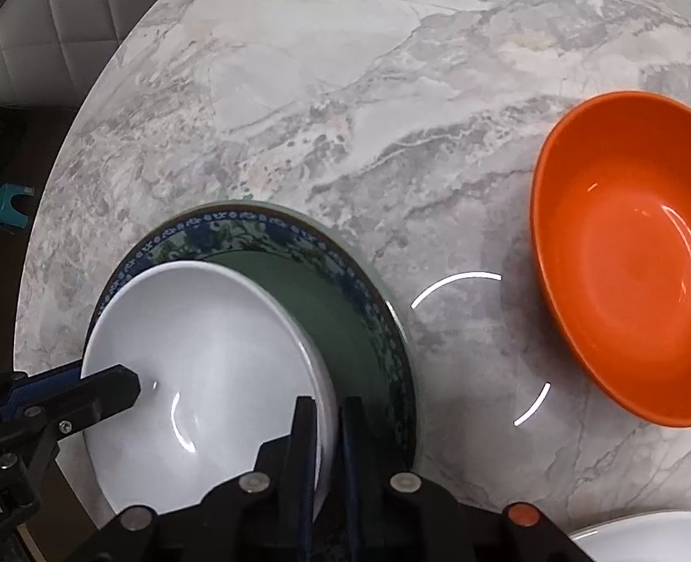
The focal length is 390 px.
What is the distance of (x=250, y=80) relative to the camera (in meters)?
0.211

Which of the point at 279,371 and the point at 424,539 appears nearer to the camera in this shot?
the point at 424,539

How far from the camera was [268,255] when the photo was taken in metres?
0.134

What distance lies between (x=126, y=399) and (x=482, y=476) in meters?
0.147

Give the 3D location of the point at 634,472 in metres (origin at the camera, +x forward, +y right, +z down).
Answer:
(0.114, 0.125, 0.077)

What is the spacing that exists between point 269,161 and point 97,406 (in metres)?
0.143

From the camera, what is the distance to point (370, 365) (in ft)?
0.372

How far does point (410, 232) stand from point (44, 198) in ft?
1.076

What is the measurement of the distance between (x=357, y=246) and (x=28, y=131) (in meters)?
3.089

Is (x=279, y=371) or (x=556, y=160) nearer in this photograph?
(x=556, y=160)

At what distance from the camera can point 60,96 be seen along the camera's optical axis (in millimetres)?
411

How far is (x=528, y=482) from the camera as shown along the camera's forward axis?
12.8 cm

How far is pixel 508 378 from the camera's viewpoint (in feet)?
0.460

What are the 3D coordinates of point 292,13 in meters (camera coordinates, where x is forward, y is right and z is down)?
(0.215, -0.033, -0.184)

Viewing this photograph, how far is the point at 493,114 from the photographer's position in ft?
0.531

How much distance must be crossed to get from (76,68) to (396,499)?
0.650m

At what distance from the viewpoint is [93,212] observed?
23.6 centimetres

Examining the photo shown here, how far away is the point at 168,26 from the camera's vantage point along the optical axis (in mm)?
262

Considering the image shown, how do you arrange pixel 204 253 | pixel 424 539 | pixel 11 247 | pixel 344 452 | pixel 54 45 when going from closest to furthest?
pixel 424 539, pixel 344 452, pixel 204 253, pixel 54 45, pixel 11 247

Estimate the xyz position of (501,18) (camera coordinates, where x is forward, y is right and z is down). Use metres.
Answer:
(0.170, 0.090, -0.152)

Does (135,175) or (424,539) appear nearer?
(424,539)

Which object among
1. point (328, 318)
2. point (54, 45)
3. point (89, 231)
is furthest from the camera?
point (54, 45)

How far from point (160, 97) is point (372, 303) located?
238mm
